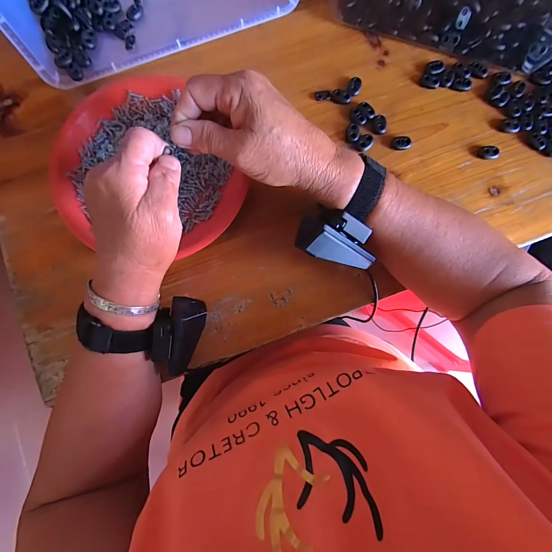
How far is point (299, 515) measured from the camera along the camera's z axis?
17.9cm

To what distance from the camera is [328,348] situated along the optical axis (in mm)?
349

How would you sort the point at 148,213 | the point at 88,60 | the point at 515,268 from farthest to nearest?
1. the point at 88,60
2. the point at 515,268
3. the point at 148,213

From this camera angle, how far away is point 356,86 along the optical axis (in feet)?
1.125

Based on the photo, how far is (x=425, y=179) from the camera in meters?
0.340

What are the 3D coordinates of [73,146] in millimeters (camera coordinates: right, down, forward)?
(-211, -135, 314)

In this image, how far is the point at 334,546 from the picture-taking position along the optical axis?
160mm

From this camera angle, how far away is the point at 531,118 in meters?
0.342

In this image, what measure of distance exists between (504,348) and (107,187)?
0.300m

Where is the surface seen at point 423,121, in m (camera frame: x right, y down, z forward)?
(0.169, -0.177, 0.345)

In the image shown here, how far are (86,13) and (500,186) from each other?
1.640ft

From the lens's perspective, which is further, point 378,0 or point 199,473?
point 378,0

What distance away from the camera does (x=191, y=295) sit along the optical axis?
0.313m

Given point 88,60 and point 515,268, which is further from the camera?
point 88,60

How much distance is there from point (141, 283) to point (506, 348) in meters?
0.269

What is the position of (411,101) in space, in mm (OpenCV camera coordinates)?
(156, -201, 347)

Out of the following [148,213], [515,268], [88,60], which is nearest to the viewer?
[148,213]

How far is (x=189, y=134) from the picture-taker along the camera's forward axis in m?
0.232

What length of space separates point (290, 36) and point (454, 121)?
0.215 metres

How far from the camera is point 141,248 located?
21.8 centimetres

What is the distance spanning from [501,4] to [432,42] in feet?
0.249

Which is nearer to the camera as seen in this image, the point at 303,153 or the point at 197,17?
the point at 303,153
